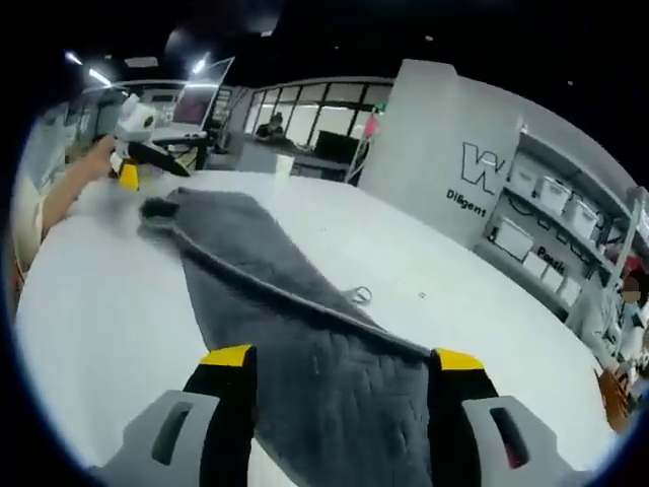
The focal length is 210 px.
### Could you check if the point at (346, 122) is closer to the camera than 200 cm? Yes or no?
No

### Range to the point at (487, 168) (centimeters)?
183.0 cm

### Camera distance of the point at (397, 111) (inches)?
88.5 in

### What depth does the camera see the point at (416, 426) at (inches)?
4.9 in

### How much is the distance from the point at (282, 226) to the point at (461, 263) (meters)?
0.508 m

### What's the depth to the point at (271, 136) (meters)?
2.614 m

